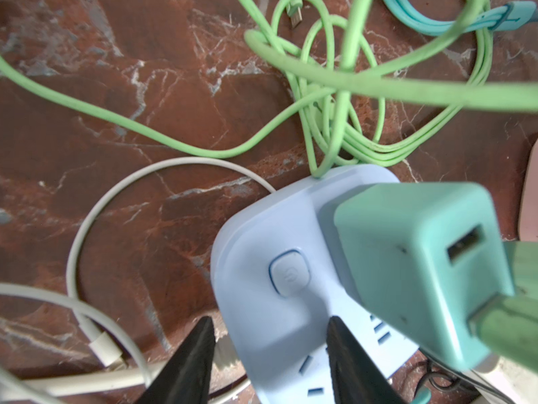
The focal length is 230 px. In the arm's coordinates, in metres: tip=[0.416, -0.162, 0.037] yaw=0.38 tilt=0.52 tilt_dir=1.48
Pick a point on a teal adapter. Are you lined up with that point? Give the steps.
Teal adapter: at (414, 237)
Going straight down, the gripper lands at: (268, 332)
Error right in the picture ≈ 0.021 m
Error up in the picture ≈ 0.043 m
Picture right, in the arm's axes = (cos(yaw), sin(yaw)) = (cos(0.38), sin(0.38)) = (0.929, 0.371)
Picture up, in the arm's axes = (-sin(yaw), cos(yaw)) = (-0.371, 0.929)
Move = error right × picture right + error up × picture up = 0.021 × (0.929, 0.371) + 0.043 × (-0.371, 0.929) = (0.004, 0.048) m
New position = tip + move = (0.416, -0.162) + (0.004, 0.048) = (0.420, -0.114) m
Length of the move = √(0.004² + 0.048²) = 0.048 m
Lined up (within 0.02 m)? 0.048 ≥ 0.02, so no
